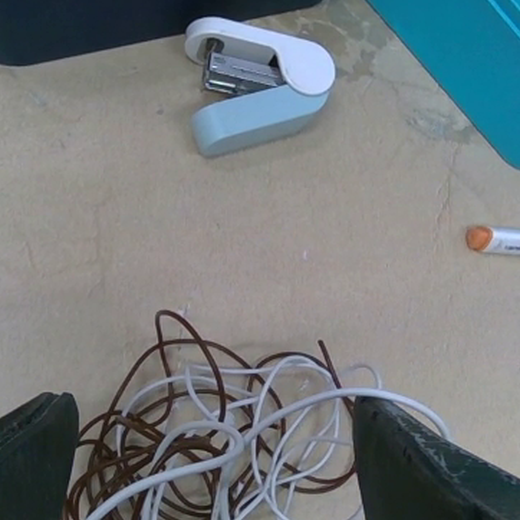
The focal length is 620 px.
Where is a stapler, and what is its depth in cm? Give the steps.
Location: (272, 69)
Endpoints: (203, 87), (335, 77)
Apparent size = √((335 - 203)² + (87 - 77)²) = 132 px
Real size ≈ 5.8 cm
Distance = focal length · real size / apparent size = 620 · 5.8 / 132 = 27.2 cm
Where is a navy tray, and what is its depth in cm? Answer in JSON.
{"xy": [43, 9], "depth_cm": 22.9}
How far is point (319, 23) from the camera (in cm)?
31.0
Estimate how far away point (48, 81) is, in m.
0.262
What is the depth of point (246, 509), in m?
0.246
